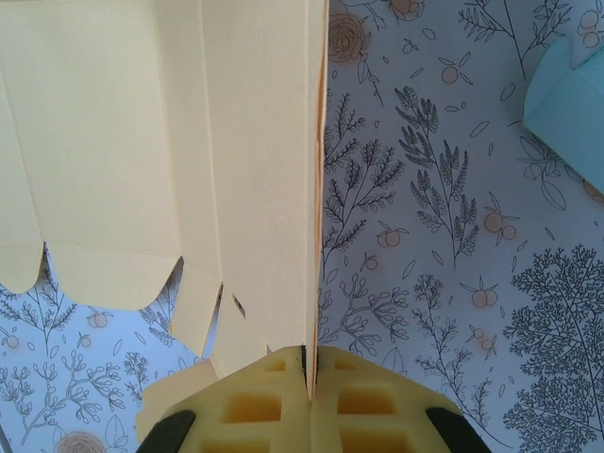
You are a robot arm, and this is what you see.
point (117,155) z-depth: 215 millimetres
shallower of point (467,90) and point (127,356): Point (467,90)
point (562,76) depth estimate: 201 millimetres
